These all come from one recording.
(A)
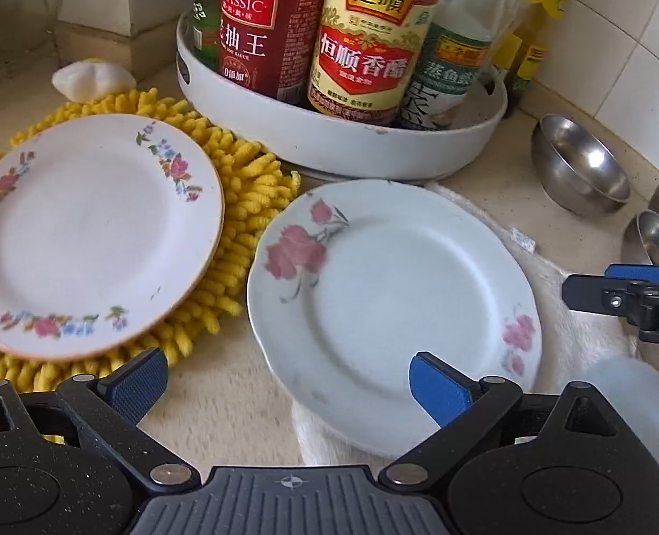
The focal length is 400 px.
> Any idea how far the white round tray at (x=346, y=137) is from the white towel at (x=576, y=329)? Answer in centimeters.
20.8 cm.
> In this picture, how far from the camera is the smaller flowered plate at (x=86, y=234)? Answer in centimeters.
19.7 cm.
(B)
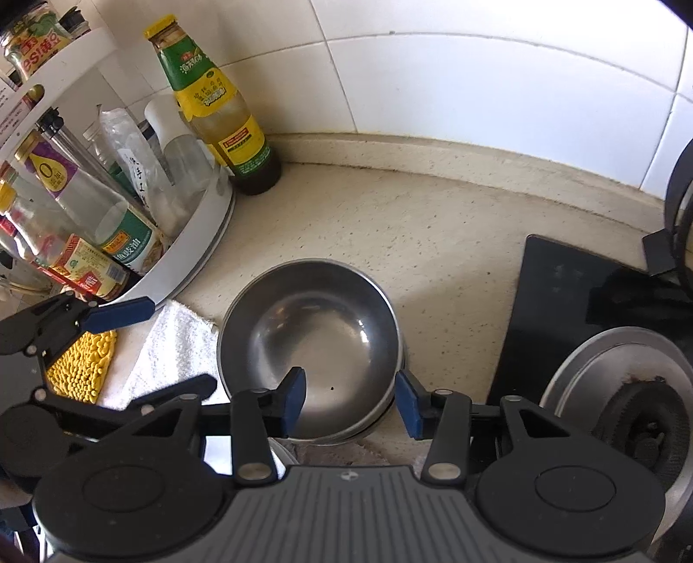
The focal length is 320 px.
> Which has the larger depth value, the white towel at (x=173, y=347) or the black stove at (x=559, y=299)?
The white towel.
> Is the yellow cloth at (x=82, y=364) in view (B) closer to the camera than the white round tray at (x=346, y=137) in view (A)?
Nope.
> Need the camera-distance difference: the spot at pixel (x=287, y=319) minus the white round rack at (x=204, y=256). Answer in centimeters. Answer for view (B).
-16.6 cm.
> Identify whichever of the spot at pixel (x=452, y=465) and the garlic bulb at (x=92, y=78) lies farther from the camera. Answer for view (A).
The garlic bulb at (x=92, y=78).
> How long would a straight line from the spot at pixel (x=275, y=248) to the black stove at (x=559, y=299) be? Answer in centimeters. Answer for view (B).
29.1 cm.
